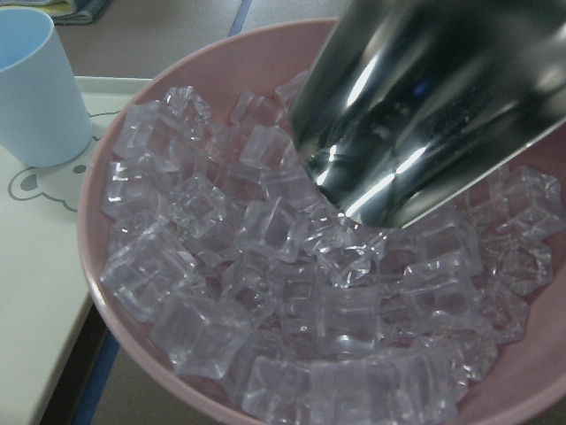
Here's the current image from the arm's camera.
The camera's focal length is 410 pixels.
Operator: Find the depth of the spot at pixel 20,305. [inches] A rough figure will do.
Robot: 9 inches.
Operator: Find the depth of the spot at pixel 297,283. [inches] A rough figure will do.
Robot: 7 inches.
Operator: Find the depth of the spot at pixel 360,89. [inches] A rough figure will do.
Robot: 5 inches.
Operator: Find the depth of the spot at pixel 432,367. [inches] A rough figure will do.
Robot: 5 inches.
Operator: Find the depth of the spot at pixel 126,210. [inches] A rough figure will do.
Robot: 6 inches.
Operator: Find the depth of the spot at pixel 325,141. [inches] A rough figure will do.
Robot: 5 inches.
